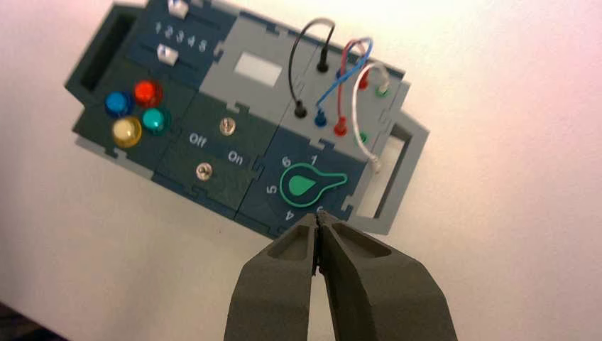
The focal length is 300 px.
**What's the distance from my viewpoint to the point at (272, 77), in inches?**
roughly 12.9 in

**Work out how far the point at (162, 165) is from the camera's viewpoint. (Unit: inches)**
roughly 12.5 in

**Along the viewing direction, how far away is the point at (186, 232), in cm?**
roughly 39.2 cm

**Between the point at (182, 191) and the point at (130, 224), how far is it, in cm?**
roughly 14.3 cm

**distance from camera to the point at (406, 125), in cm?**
roughly 31.1 cm

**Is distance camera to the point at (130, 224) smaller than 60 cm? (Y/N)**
Y

